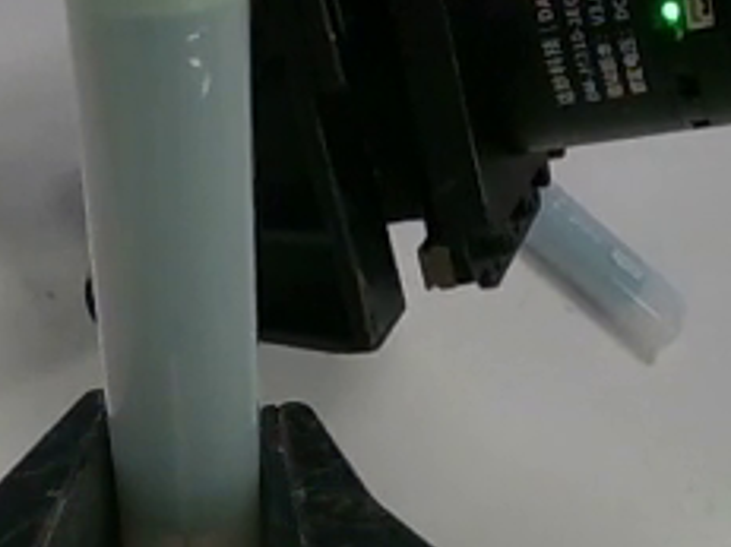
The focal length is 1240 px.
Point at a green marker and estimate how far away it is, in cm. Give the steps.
Location: (169, 143)
Endpoints: (80, 110), (248, 101)
Size in the image = √((248 - 80)² + (110 - 101)²) = 168 px
True size ≈ 1.3 cm
Distance from the camera = focal length · true size / size in the image = 1240 · 1.3 / 168 = 9.6 cm
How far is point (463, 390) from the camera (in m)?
0.35
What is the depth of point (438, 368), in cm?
35.2
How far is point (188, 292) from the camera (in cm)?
10.1
